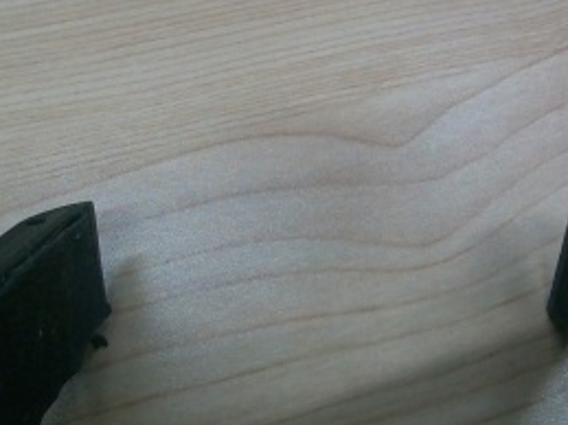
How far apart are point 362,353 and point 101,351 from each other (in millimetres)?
62

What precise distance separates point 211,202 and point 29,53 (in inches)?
2.90

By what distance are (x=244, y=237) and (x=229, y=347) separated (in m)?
0.03

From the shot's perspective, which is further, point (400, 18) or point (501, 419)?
point (400, 18)

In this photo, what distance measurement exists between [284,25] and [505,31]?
71 millimetres

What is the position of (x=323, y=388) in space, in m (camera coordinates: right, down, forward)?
(0.009, 0.041, 0.111)

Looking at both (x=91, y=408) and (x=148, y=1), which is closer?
(x=91, y=408)

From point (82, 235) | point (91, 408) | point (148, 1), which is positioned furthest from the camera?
point (148, 1)

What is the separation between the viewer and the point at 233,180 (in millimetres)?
129

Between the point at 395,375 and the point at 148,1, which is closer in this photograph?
the point at 395,375

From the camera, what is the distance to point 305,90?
0.14 meters

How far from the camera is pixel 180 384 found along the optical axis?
0.361 feet

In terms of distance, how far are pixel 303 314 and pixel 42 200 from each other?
0.242 feet

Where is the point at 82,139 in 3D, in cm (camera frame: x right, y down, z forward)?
(-5.6, -2.0, 13.1)

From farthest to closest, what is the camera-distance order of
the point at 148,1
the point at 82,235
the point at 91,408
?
the point at 148,1 > the point at 91,408 > the point at 82,235

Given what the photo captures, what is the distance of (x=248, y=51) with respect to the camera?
0.14m

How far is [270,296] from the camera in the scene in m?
0.12

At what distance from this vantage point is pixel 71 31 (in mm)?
143

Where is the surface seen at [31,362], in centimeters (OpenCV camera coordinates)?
(-3.7, 2.2, 6.9)

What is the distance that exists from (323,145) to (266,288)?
1.71 inches

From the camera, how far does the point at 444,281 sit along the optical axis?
122mm

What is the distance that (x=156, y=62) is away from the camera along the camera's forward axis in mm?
141

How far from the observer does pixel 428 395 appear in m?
0.11
